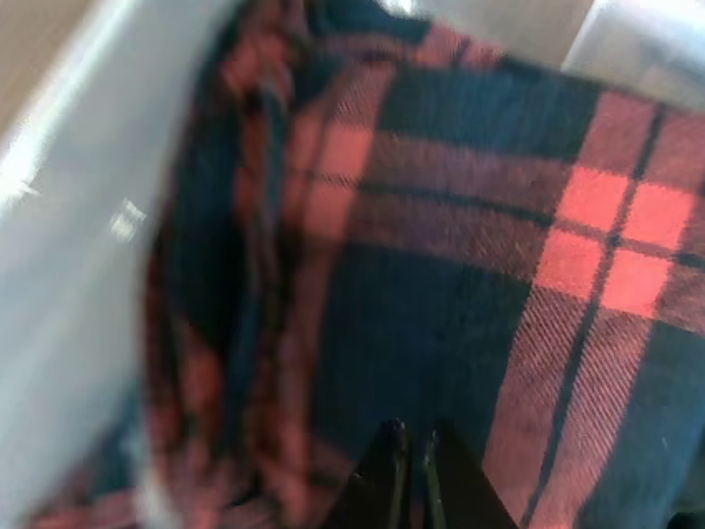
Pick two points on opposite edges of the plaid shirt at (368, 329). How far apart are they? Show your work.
True size: about 14.8 cm
Edges: (156, 245), (691, 458)
Size in pixels = sqrt((691 - 156)^2 + (458 - 245)^2) = 576 px
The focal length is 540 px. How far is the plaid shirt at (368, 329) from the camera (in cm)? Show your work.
Distance from the camera = focal length * true size / size in pixels = 540 * 14.8 / 576 = 13.9 cm
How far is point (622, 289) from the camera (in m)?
0.119
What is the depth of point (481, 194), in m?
0.133
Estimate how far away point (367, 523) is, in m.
0.060
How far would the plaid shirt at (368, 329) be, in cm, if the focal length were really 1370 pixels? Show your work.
Distance from the camera = focal length * true size / size in pixels = 1370 * 14.8 / 576 = 35.2 cm
